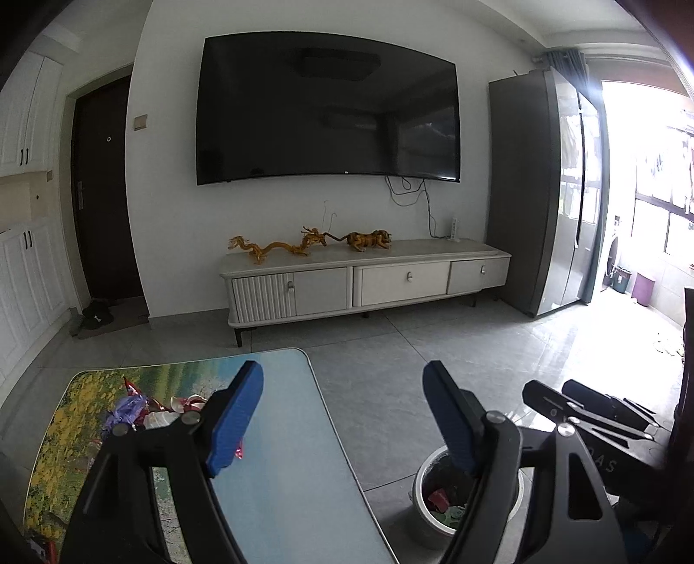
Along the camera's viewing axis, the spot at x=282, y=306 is 1.3m out.
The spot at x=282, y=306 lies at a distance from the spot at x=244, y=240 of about 0.4m.
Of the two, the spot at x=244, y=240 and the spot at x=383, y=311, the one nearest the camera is the spot at x=244, y=240.
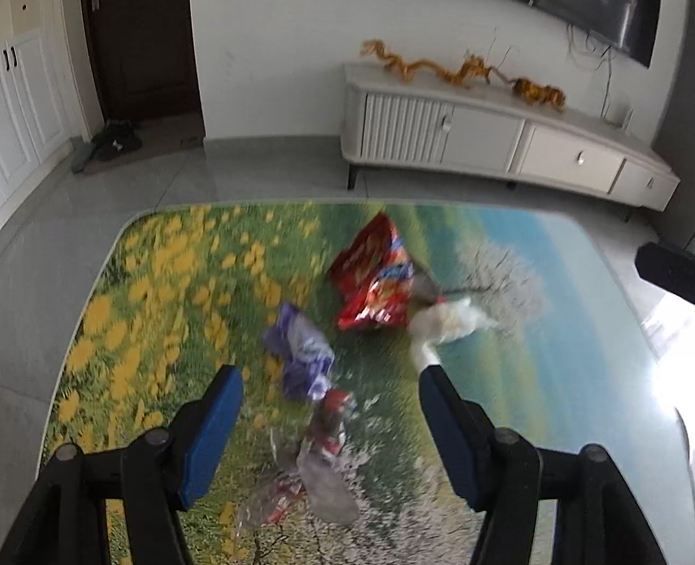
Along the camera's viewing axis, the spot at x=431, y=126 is 1.0m out.
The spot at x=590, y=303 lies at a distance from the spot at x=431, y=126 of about 0.9m.
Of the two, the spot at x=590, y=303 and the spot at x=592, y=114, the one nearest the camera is the spot at x=590, y=303.
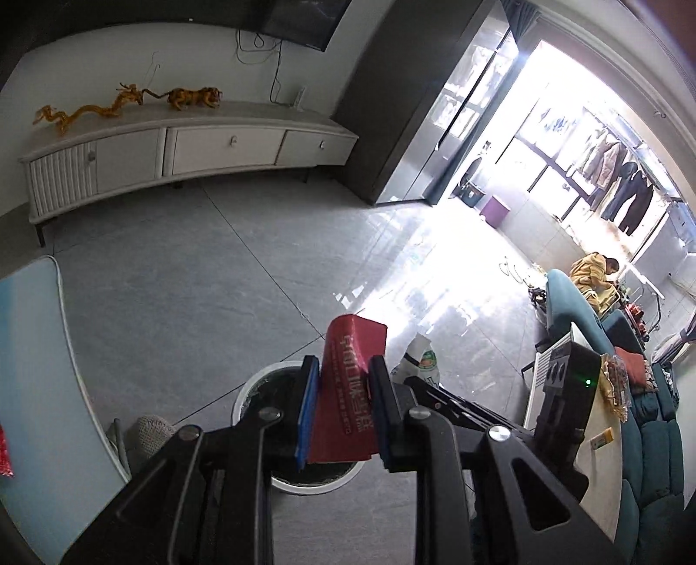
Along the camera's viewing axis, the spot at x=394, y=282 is 1.3m out.
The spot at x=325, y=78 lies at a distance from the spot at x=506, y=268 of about 2.2m.
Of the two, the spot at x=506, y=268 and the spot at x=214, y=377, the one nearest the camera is the spot at x=214, y=377.
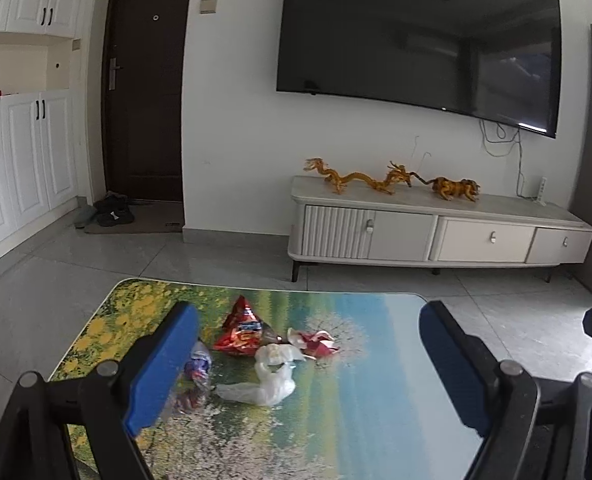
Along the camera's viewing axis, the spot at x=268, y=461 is 0.3m out.
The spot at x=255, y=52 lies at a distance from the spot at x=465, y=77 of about 1.0m.
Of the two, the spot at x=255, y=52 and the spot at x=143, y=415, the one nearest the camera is the spot at x=143, y=415.
